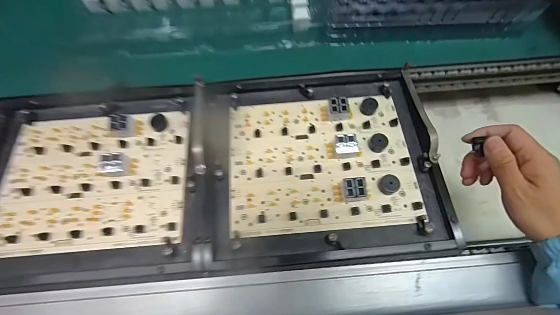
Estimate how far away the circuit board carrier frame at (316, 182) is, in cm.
31.1
